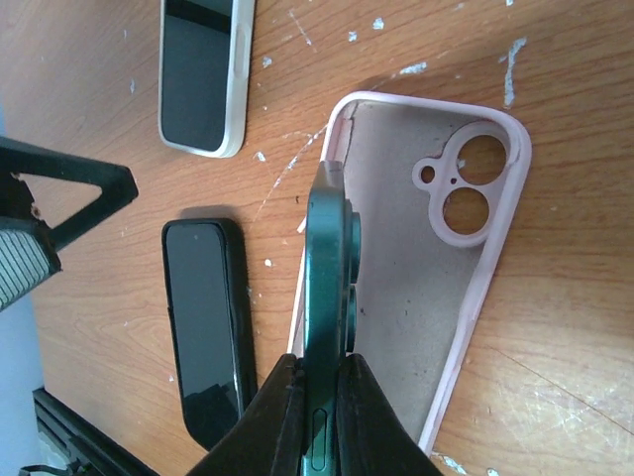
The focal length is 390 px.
lens-to-surface at x=569, y=280 distance:
117 mm.
lens-to-surface at x=264, y=97 distance:
195 mm.
lens-to-surface at x=550, y=125 distance:
115 mm.
